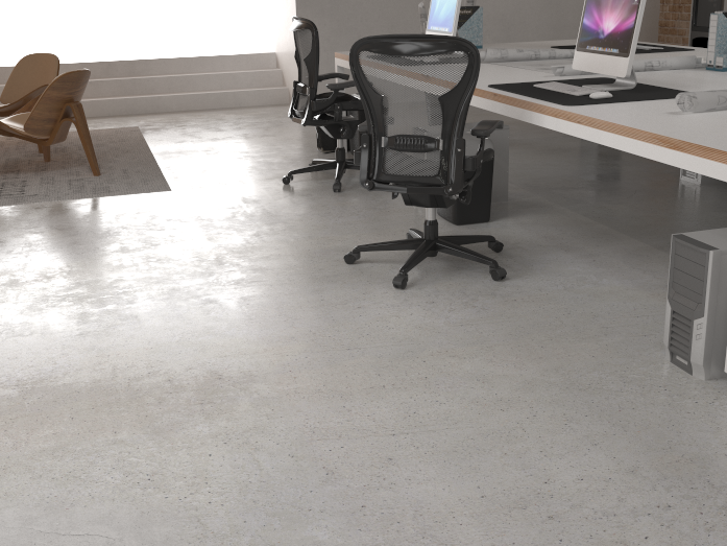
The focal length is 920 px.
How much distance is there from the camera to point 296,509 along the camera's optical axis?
2.42m

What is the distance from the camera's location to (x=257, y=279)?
4.27 m

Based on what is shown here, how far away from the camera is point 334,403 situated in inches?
118

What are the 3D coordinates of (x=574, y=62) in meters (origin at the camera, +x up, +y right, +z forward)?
(1.04, 1.04, 4.57)

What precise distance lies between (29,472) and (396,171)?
85.0 inches

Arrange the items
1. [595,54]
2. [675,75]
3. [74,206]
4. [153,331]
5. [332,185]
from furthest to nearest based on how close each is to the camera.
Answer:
[332,185] > [74,206] > [675,75] > [595,54] > [153,331]

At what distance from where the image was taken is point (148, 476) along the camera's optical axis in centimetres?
260

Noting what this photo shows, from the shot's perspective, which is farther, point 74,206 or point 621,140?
point 74,206

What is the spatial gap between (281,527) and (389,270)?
2125mm

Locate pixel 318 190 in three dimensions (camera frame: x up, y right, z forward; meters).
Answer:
(0.54, -0.29, 6.00)

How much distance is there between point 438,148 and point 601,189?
2174mm

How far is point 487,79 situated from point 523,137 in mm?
2817

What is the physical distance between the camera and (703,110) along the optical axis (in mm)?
3651

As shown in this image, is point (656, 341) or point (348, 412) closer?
point (348, 412)

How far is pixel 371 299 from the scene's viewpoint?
397 cm

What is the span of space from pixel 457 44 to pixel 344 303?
117 cm

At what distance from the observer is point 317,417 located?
2920mm

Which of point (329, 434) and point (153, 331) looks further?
point (153, 331)

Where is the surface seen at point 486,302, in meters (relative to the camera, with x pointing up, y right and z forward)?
(-0.12, 0.52, 3.89)

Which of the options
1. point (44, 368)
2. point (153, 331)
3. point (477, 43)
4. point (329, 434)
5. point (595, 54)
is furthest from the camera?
point (477, 43)

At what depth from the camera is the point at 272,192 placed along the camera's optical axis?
5.98m

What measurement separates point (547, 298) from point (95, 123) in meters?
6.41

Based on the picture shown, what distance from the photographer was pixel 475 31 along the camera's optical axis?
6908 mm
